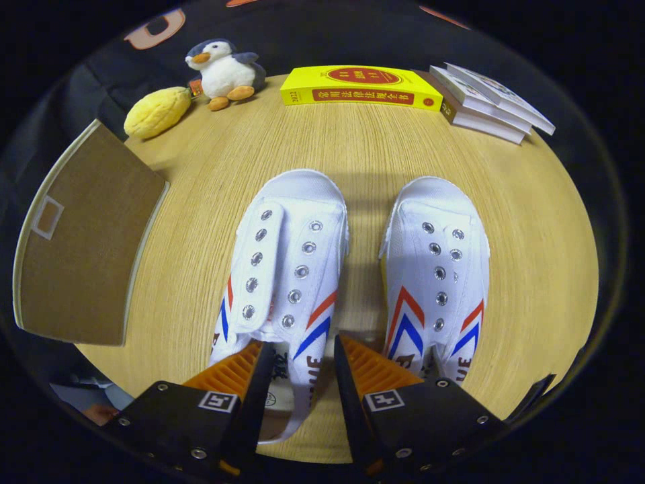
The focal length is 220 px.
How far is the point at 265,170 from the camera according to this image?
0.807 ft

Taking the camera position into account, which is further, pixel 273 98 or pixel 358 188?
pixel 273 98

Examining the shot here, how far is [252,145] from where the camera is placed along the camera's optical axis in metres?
0.271

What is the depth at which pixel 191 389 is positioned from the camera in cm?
6.1

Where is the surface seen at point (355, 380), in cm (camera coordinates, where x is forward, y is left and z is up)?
(8.7, -1.8, -7.7)

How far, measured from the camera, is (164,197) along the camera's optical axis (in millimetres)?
255

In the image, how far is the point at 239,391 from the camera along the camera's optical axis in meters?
0.073

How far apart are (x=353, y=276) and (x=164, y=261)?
214 millimetres

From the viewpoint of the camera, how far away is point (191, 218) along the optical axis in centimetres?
23.2

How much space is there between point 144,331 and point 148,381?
81 millimetres

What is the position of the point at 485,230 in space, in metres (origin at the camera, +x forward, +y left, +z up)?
(0.184, -0.170, 0.015)

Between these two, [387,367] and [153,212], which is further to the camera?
[153,212]

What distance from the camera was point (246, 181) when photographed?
0.243m

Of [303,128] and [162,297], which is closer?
[162,297]

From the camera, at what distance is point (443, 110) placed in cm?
25.9

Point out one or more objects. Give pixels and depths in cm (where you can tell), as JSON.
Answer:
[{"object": "penguin toy", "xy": [224, 72]}, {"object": "thick yellow book", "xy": [361, 87]}, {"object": "round wooden table", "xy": [376, 155], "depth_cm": 23.4}, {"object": "black cloth wall", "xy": [281, 34]}, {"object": "yellow plush fruit", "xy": [157, 112], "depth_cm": 28.6}]

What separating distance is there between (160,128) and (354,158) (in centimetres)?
44.1

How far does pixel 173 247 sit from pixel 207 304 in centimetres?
9.5
